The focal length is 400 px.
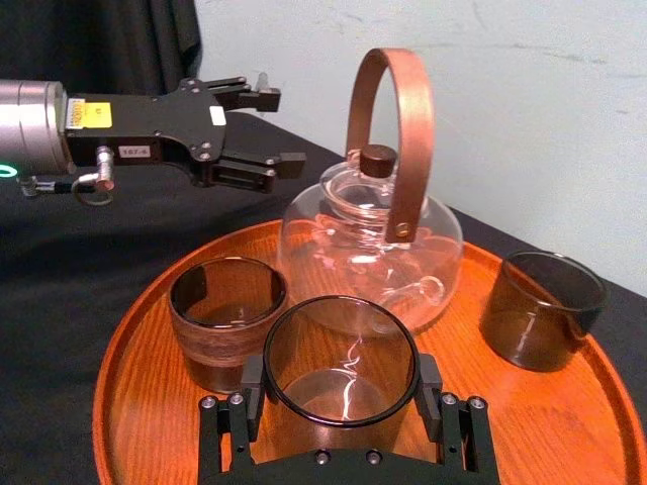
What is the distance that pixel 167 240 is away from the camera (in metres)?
0.39

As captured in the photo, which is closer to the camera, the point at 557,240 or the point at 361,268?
the point at 361,268

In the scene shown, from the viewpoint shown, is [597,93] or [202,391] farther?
[597,93]

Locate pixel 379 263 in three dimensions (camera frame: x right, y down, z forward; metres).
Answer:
(0.035, 0.009, 0.259)

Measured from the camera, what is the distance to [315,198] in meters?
0.30

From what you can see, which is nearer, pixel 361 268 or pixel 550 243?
pixel 361 268

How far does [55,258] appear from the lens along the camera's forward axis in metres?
0.36

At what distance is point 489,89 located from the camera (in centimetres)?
41.4

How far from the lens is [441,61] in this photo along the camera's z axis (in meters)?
0.45

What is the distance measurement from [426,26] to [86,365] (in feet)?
1.53

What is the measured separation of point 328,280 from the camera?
0.887ft

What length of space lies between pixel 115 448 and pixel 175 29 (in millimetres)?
860

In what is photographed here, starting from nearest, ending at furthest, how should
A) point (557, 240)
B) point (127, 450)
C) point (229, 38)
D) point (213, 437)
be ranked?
point (213, 437)
point (127, 450)
point (557, 240)
point (229, 38)

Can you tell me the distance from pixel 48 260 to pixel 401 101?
34.1 cm

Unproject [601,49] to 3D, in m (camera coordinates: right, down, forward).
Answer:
(0.232, -0.168, 0.332)

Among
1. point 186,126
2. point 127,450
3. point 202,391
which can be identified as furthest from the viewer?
point 186,126

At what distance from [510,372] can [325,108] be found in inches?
18.88

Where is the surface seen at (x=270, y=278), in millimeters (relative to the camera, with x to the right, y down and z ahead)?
(-36, 20, 263)

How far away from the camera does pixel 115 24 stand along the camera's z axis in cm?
81.6

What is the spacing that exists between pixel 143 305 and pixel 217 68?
0.70 meters

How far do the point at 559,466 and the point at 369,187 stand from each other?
0.663 feet

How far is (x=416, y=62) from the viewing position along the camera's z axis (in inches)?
8.86

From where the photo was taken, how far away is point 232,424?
145 mm
